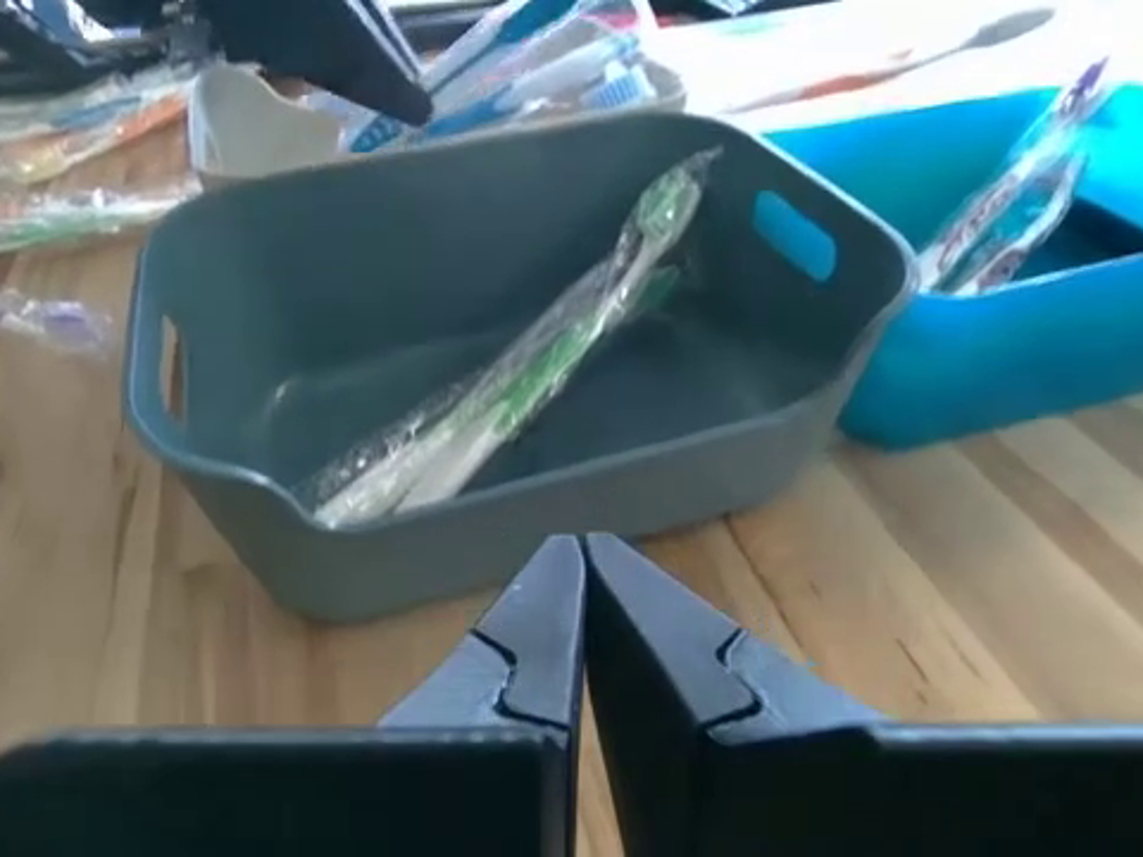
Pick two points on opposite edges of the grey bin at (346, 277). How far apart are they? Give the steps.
True size ≈ 19.5 cm
Opposite edges: (141, 438), (907, 263)
Apparent size = sqrt((907 - 141)^2 + (438 - 263)^2) = 786 px
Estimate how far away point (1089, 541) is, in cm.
22.7
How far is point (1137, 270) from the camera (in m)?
0.223
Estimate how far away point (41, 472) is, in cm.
27.3
